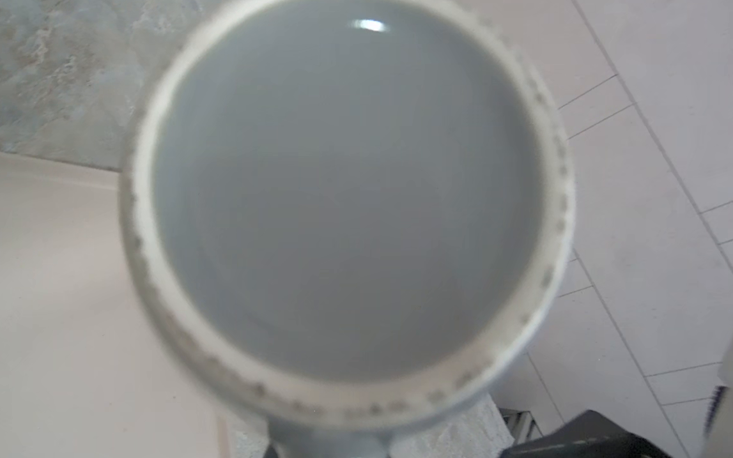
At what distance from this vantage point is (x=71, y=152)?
0.308m

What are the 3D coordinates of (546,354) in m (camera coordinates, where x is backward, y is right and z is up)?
(-0.669, 0.258, -0.170)

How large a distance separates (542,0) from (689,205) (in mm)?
283

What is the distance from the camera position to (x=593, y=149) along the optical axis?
1.859 ft

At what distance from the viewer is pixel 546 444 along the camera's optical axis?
0.226 metres

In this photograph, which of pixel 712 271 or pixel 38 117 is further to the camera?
pixel 712 271

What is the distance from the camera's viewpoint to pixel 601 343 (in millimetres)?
628

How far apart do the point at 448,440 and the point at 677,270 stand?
33.4cm

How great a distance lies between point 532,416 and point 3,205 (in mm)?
718

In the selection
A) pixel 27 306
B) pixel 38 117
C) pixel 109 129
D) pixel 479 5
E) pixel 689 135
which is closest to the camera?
pixel 27 306

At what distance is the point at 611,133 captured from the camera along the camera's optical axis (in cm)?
55.3

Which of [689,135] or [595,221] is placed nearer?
[689,135]

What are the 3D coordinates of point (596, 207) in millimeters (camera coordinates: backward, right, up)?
(-583, 289, 26)

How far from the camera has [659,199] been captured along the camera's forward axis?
55.1cm

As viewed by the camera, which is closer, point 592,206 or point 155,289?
point 155,289

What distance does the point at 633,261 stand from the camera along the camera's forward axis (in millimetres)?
582

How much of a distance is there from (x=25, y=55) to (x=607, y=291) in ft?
2.250

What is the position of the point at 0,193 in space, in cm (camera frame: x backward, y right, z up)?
(-26.0, -24.5, 2.3)

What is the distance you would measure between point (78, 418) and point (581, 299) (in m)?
0.597

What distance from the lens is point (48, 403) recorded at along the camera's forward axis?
24.4cm

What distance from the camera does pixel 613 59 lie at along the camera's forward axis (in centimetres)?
53.1

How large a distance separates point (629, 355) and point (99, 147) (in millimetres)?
667

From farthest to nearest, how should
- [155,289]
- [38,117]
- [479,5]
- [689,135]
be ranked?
[479,5] > [689,135] > [38,117] > [155,289]
